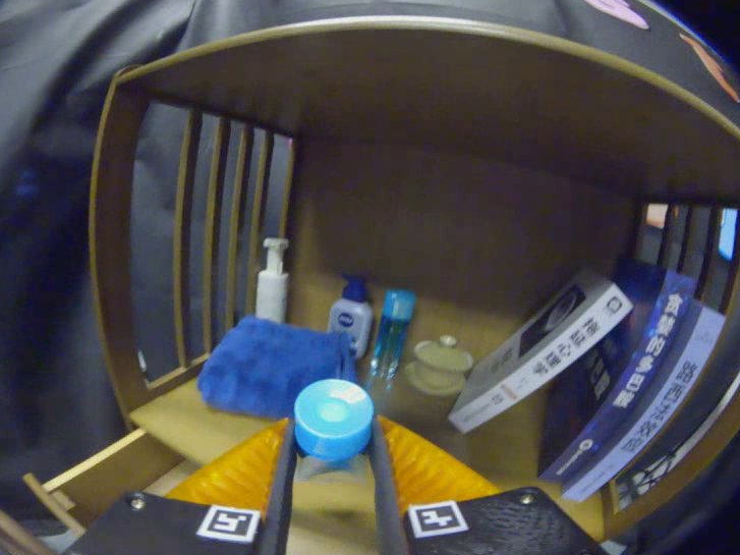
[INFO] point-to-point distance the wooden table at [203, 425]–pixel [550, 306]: 44.6cm
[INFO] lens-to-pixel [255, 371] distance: 31.7cm
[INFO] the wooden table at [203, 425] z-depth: 28.2cm
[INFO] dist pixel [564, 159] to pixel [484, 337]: 30.7cm
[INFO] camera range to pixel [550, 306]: 39.4cm
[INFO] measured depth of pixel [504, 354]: 39.2cm
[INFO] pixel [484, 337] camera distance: 47.2cm
